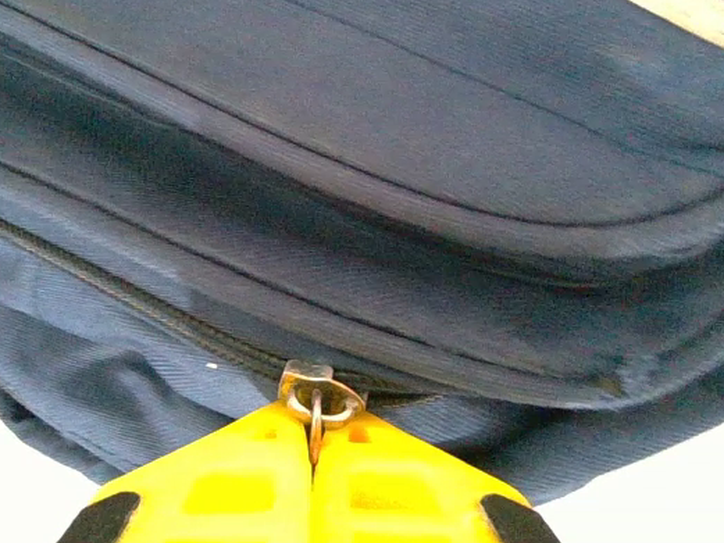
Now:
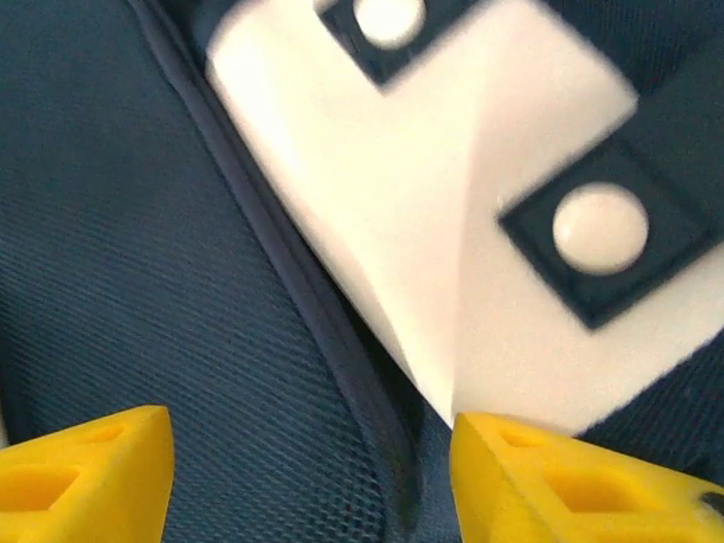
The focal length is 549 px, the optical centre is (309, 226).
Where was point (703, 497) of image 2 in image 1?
on the gripper
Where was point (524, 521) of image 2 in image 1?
on the gripper
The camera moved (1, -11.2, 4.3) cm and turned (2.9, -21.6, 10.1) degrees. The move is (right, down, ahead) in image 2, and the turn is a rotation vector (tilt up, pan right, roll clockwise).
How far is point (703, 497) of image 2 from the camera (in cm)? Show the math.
Match in image 1: it moves with the camera, so can't triangulate
Depth by eye: about 6.3 cm
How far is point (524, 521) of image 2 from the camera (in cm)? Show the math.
Match in image 1: it moves with the camera, so can't triangulate
Depth by eye: about 6.3 cm
